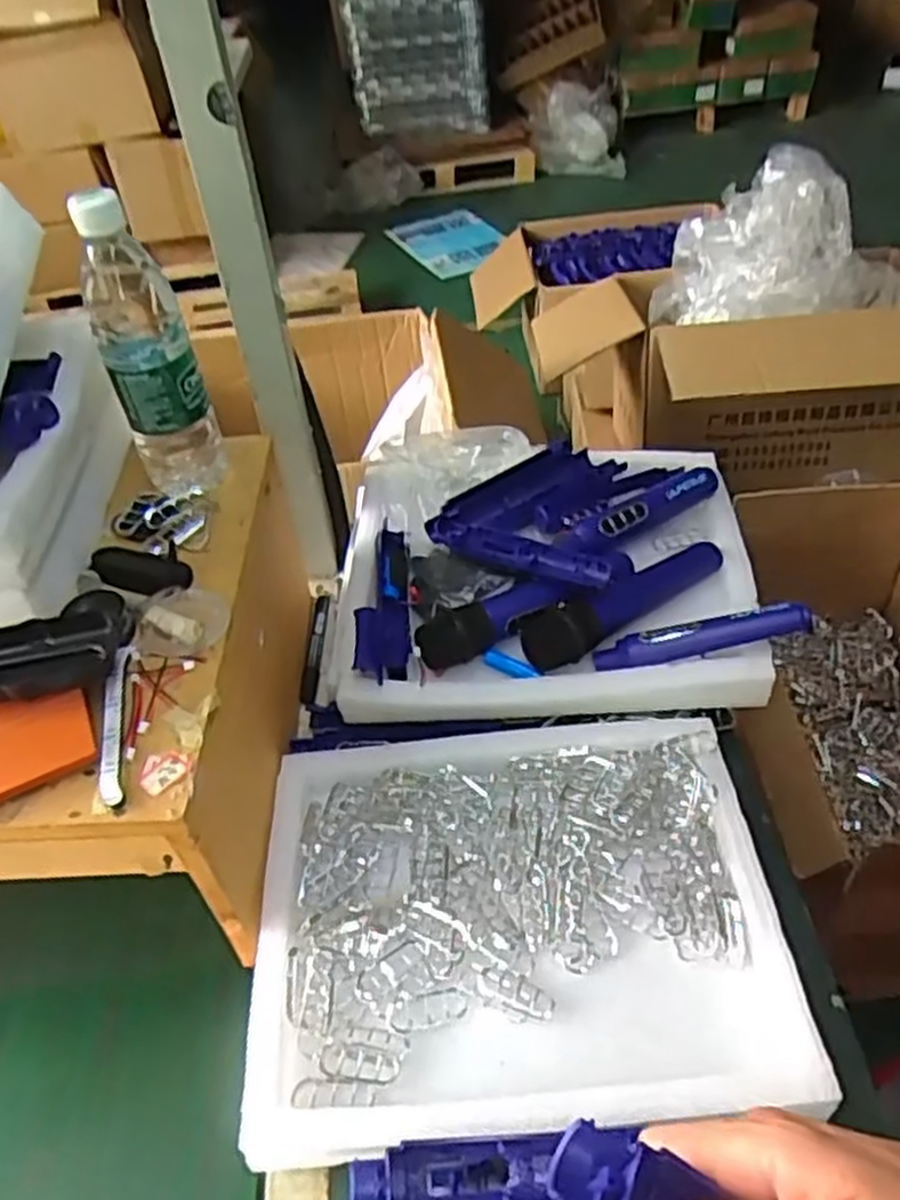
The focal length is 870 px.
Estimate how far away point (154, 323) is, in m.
0.62
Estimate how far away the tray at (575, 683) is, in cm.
81.0
